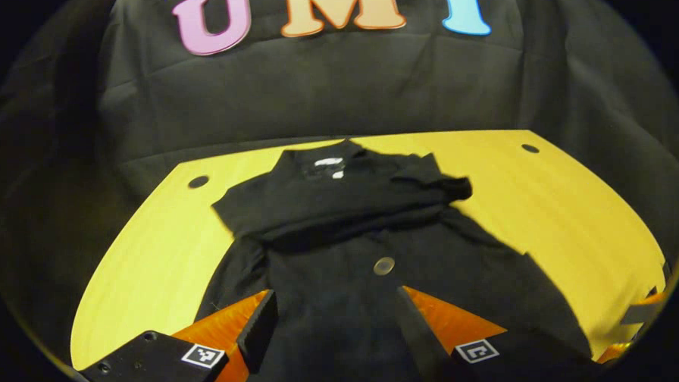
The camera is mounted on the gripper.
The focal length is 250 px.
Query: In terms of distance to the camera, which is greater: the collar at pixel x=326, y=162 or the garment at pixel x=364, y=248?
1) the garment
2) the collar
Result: 2)
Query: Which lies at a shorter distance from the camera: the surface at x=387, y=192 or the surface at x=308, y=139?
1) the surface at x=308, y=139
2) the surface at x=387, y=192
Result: 2)
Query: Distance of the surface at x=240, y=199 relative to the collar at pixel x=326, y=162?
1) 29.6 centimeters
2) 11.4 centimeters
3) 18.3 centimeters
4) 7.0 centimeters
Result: 3)
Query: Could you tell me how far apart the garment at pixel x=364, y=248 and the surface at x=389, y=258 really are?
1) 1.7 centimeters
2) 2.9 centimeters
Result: 2)
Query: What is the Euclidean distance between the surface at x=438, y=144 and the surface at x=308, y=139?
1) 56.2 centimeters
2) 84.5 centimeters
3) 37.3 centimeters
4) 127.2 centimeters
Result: 3)
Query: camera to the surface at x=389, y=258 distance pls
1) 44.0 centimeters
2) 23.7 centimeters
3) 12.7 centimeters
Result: 2)
